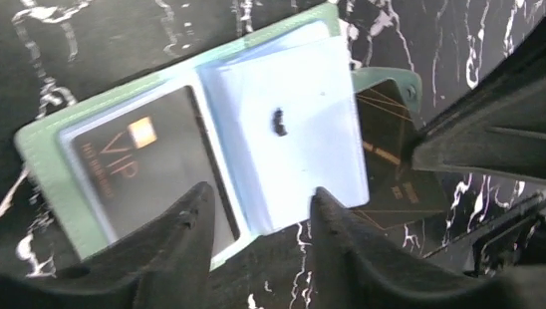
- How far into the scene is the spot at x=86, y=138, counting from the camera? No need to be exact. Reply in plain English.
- The depth of the spot at x=86, y=138 is 0.16 metres.
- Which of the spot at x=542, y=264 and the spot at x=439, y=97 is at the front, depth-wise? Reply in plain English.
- Looking at the spot at x=542, y=264 and the spot at x=439, y=97, what sits nearer the lens is the spot at x=439, y=97.
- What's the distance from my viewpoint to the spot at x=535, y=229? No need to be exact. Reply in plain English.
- In this image, the depth of the spot at x=535, y=229 is roughly 0.45 metres.
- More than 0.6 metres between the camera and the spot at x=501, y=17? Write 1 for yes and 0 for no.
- 0
